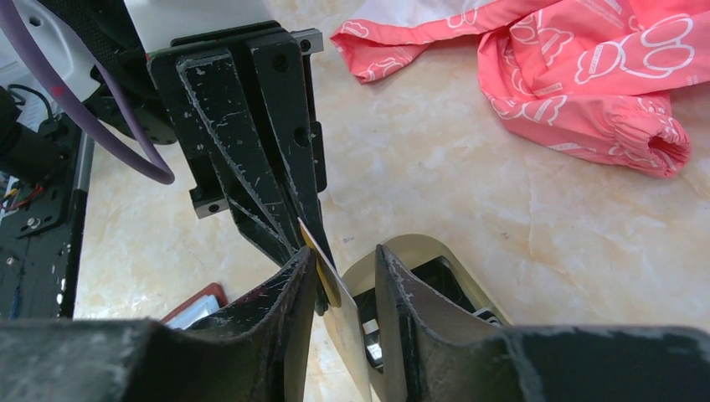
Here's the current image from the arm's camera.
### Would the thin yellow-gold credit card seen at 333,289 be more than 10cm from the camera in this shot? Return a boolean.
true

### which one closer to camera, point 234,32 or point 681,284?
point 234,32

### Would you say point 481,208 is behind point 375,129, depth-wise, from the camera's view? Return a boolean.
false

